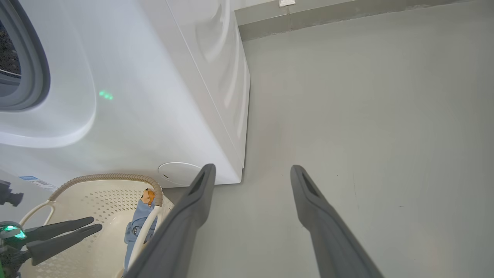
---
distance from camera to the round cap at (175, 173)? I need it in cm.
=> The distance from the camera to the round cap at (175, 173) is 39.6cm.
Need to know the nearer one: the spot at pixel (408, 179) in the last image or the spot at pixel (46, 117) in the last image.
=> From the camera's viewpoint, the closer of the spot at pixel (408, 179) in the last image and the spot at pixel (46, 117) in the last image is the spot at pixel (46, 117) in the last image.
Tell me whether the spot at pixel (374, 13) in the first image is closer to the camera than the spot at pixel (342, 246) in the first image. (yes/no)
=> No
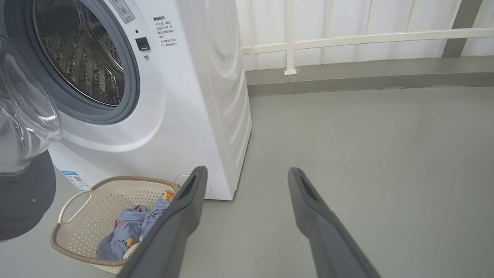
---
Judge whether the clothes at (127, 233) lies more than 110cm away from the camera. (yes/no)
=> No
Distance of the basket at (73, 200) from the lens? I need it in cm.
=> Looking through the camera, the basket at (73, 200) is about 51.5cm away.
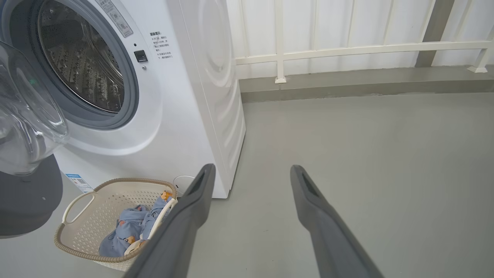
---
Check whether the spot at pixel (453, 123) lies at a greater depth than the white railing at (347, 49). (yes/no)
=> No
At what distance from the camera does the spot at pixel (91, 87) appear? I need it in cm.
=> From the viewpoint of this photo, the spot at pixel (91, 87) is 58.0cm away.
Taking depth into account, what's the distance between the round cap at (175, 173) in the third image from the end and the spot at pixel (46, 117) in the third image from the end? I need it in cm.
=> The direct distance between the round cap at (175, 173) in the third image from the end and the spot at pixel (46, 117) in the third image from the end works out to 23.4cm.
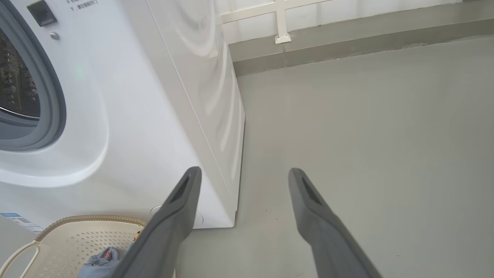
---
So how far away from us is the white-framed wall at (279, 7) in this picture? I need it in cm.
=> The white-framed wall at (279, 7) lies at roughly 93.3cm from the camera.
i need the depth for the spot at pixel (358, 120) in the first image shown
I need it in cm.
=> The distance between the lens and the spot at pixel (358, 120) in the first image shown is 47.1cm.
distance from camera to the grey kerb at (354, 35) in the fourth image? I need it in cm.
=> Along the camera's viewing axis, the grey kerb at (354, 35) in the fourth image is 92.9cm out.
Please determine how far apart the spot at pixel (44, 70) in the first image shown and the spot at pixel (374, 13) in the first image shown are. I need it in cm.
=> As the crow flies, the spot at pixel (44, 70) in the first image shown to the spot at pixel (374, 13) in the first image shown is 104.7cm.
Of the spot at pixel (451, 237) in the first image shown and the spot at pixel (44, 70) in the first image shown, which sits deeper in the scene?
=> Of the spot at pixel (451, 237) in the first image shown and the spot at pixel (44, 70) in the first image shown, the more remote from the camera is the spot at pixel (451, 237) in the first image shown.
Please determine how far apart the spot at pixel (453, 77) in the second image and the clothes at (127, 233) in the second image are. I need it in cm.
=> From the spot at pixel (453, 77) in the second image to the clothes at (127, 233) in the second image it is 143.5cm.
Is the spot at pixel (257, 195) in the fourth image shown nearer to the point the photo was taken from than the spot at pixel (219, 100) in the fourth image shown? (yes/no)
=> No
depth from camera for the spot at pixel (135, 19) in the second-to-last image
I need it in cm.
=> Measured from the camera, the spot at pixel (135, 19) in the second-to-last image is 33.5cm away.
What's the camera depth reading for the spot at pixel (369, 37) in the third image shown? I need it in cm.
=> The scene depth at the spot at pixel (369, 37) in the third image shown is 102.3cm.
